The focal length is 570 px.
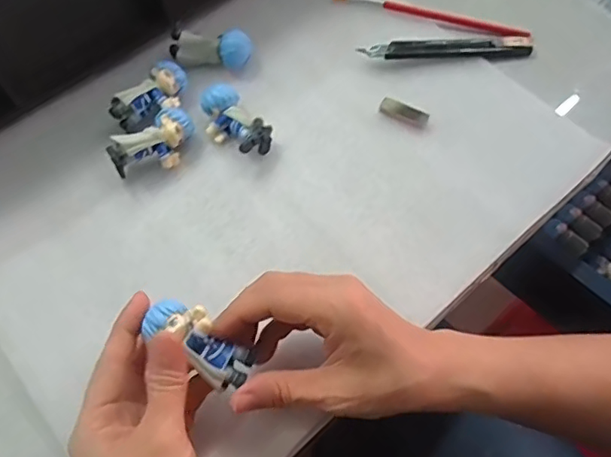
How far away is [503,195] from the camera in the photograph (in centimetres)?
41.0

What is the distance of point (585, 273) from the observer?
21.17 inches

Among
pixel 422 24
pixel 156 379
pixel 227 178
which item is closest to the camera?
pixel 156 379

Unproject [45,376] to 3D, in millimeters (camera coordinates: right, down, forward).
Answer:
(-154, 88, 337)

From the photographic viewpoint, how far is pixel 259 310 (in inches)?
11.50

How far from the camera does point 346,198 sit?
0.406 metres

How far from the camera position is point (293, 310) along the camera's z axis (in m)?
0.287

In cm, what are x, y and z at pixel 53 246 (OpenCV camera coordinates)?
(-17.0, 1.2, 38.4)

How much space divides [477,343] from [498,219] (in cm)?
11.2

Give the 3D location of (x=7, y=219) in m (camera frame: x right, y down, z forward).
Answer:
(-0.206, -0.007, 0.393)

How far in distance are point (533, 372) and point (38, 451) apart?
28.2cm

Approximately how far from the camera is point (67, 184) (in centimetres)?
40.7

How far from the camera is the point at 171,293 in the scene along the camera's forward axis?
0.368m

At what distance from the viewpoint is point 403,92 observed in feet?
1.433

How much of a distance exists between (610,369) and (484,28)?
0.293m

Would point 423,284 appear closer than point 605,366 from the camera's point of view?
No

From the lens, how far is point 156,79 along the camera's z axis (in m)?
0.422

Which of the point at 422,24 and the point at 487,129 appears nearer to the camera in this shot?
the point at 487,129

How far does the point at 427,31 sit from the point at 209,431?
34.9 cm

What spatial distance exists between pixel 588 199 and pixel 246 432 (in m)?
0.552

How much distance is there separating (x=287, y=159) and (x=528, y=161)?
0.178m

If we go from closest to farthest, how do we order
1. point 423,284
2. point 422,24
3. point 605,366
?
point 605,366 < point 423,284 < point 422,24

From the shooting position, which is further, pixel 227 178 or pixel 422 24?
pixel 422 24
